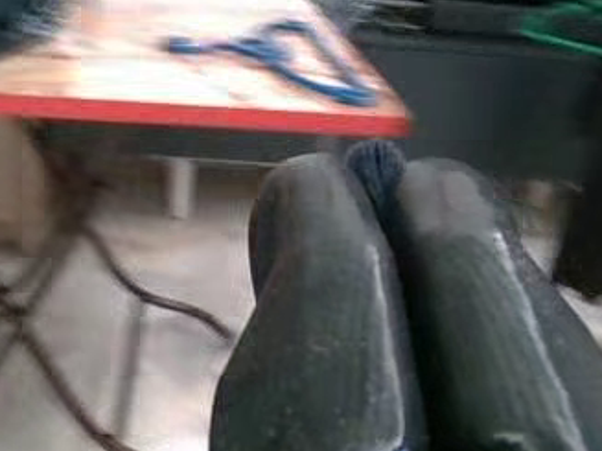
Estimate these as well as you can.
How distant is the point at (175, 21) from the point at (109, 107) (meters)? Around 0.340 meters, point to point.
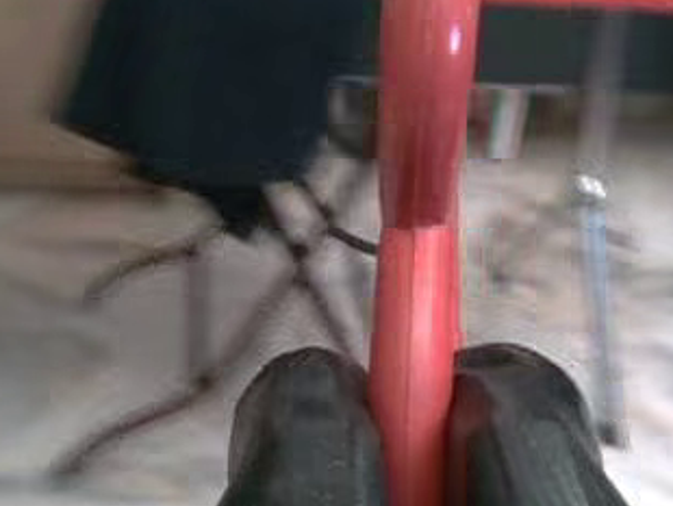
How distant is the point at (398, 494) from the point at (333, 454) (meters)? Around 0.011 meters, point to point.
